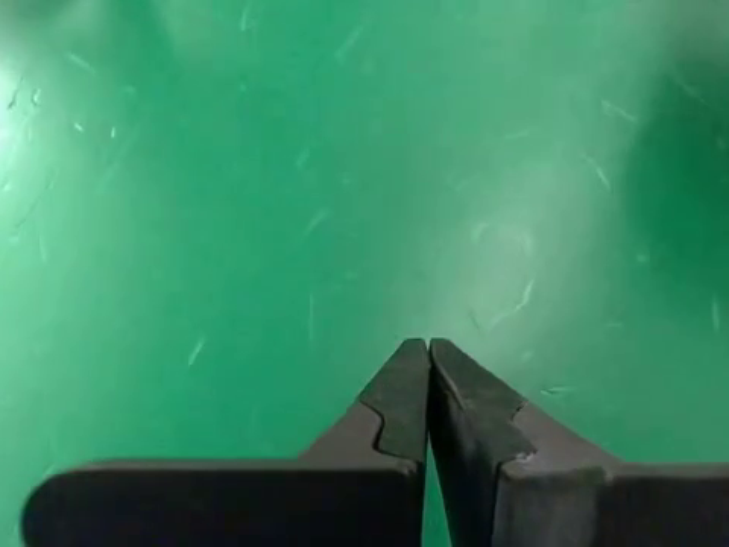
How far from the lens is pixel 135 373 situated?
127 millimetres

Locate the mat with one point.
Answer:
[353, 228]

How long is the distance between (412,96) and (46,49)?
0.396ft

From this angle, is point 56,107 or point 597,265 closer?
point 597,265

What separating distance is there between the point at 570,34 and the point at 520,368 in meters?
0.11

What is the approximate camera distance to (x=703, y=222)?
0.13m

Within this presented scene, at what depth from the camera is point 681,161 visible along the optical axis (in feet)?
0.44

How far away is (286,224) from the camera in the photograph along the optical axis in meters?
0.14

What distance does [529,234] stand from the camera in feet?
0.43

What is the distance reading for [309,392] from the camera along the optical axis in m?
0.12

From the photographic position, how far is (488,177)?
0.449 feet

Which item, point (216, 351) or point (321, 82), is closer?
point (216, 351)

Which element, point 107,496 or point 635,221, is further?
point 635,221

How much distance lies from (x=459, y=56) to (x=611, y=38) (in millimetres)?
48

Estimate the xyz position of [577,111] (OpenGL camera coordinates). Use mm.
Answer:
(63, 47, -141)

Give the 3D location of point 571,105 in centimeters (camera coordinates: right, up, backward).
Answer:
(6.1, 4.9, -14.2)

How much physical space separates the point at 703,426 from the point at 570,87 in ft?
0.33

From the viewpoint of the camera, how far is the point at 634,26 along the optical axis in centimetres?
14.9
